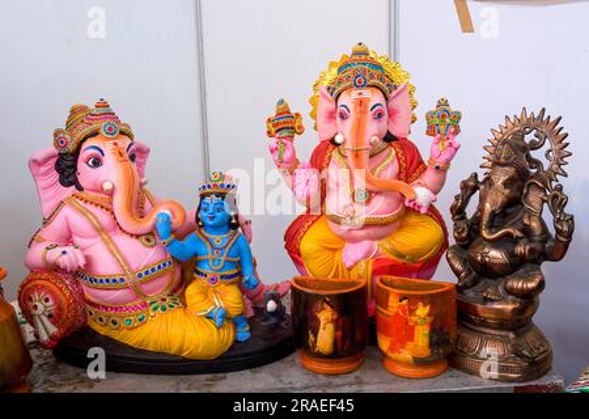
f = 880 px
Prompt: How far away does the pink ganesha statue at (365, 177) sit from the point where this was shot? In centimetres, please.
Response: Approx. 111 cm.

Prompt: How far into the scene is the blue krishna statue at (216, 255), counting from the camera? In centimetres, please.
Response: Approx. 109 cm.

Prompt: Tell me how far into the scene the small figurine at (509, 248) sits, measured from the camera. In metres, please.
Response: Approx. 1.06 m.

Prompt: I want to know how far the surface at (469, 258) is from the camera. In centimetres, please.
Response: Approx. 109 cm.

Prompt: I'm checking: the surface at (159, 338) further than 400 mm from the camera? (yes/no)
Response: Yes.

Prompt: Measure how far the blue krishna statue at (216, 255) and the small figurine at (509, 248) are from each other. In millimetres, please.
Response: Approx. 358 mm.

